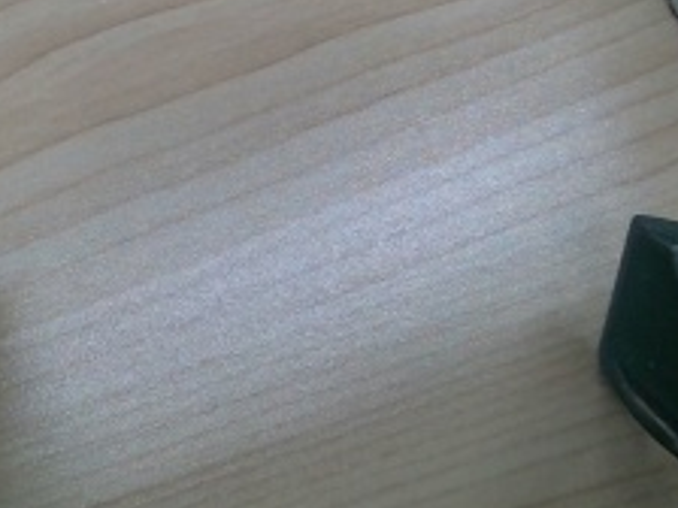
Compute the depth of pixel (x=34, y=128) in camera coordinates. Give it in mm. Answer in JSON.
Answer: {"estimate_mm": 104}
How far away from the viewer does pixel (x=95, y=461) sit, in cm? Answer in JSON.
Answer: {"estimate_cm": 9}
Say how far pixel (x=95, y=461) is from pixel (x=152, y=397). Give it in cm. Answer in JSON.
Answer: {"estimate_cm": 1}
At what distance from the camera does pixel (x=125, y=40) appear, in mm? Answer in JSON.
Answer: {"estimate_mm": 113}
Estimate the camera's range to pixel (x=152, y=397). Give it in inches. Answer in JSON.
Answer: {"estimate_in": 4}
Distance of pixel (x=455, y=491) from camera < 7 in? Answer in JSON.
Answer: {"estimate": true}
